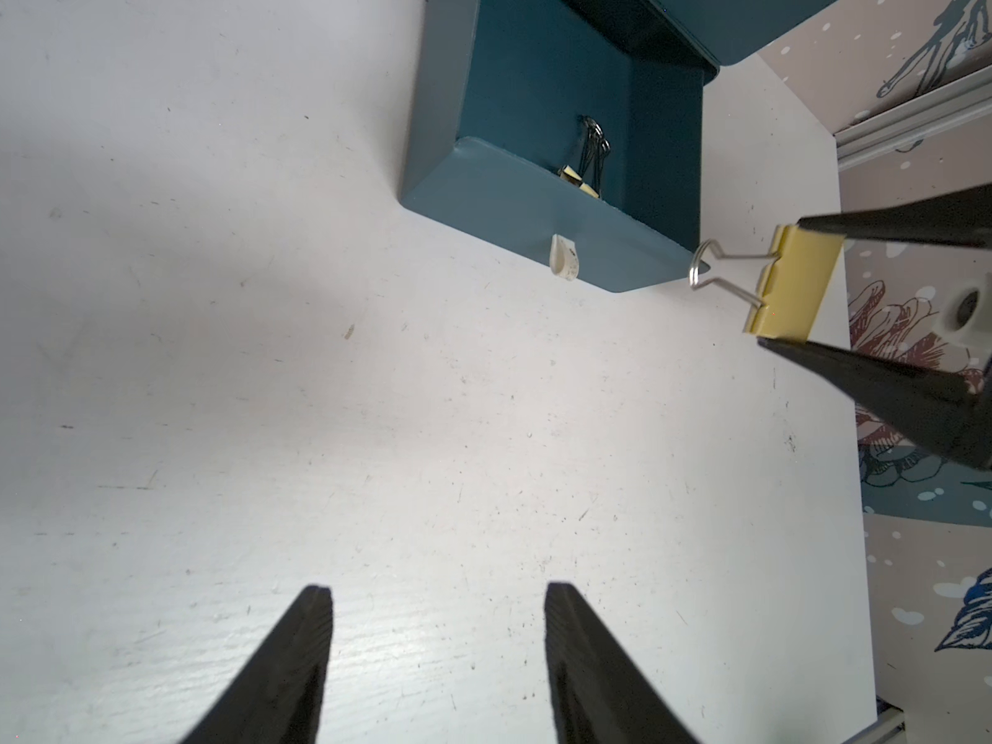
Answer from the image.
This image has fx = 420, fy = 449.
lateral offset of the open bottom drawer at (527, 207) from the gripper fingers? right by 2 inches
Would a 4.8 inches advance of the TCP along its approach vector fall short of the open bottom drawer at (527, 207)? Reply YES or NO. YES
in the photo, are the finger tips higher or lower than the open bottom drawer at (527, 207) lower
